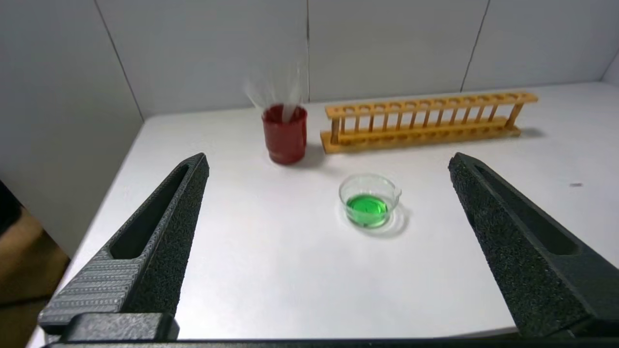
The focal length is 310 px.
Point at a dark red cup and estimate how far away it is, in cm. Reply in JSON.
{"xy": [284, 134], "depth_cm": 54.1}
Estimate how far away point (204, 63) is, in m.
0.690
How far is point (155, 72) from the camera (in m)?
0.692
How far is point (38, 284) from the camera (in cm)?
130.1
